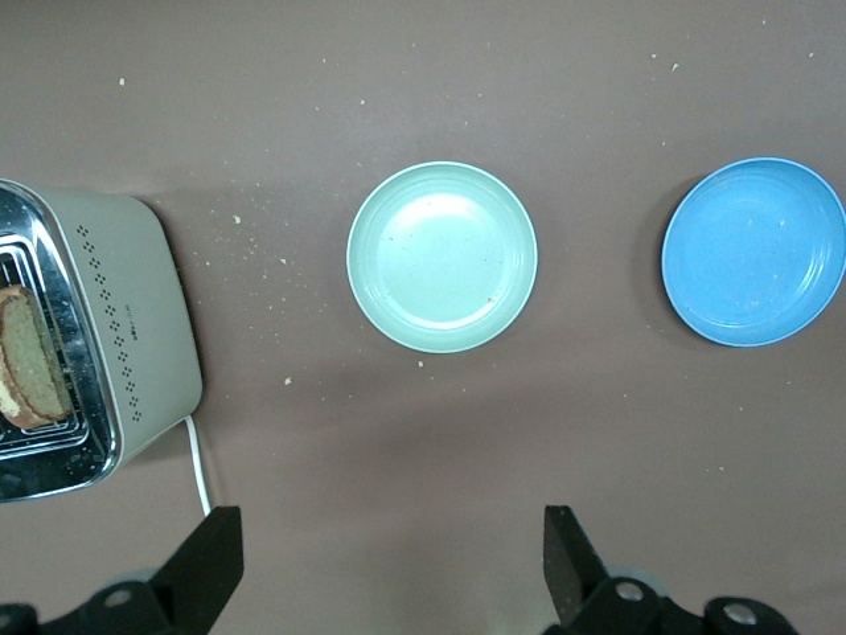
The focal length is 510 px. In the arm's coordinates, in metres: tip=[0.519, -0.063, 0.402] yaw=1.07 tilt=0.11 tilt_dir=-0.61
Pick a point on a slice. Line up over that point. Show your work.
Slice: at (33, 390)
Going straight down, the gripper lands at: (422, 307)
Error right in the image ≈ -0.277 m
Error up in the image ≈ -0.021 m
Image right, in the arm's axes = (cos(yaw), sin(yaw)) = (cos(1.07), sin(1.07)) = (0.480, 0.877)
Image up, in the arm's axes = (-sin(yaw), cos(yaw)) = (-0.877, 0.480)
Move = error right · image right + error up · image up = -0.277 · (0.480, 0.877) + (-0.021) · (-0.877, 0.480) = (-0.115, -0.253) m
Target = tip + move = (0.519, -0.063) + (-0.115, -0.253) = (0.404, -0.316) m
Length of the move = √((-0.115)² + (-0.253)²) = 0.278 m
Lined up before the move (within 0.02 m)? 0.278 ≥ 0.02, so no
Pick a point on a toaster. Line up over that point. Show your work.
Toaster: at (89, 252)
Going straight down, the gripper lands at: (422, 307)
Error right in the image ≈ -0.259 m
Error up in the image ≈ 0.075 m
Image right, in the arm's axes = (cos(yaw), sin(yaw)) = (cos(1.07), sin(1.07)) = (0.480, 0.877)
Image up, in the arm's axes = (-sin(yaw), cos(yaw)) = (-0.877, 0.480)
Move = error right · image right + error up · image up = -0.259 · (0.480, 0.877) + 0.075 · (-0.877, 0.480) = (-0.190, -0.191) m
Target = tip + move = (0.519, -0.063) + (-0.190, -0.191) = (0.329, -0.254) m
Length of the move = √((-0.190)² + (-0.191)²) = 0.269 m
Lined up before the move (within 0.02 m)? 0.269 ≥ 0.02, so no
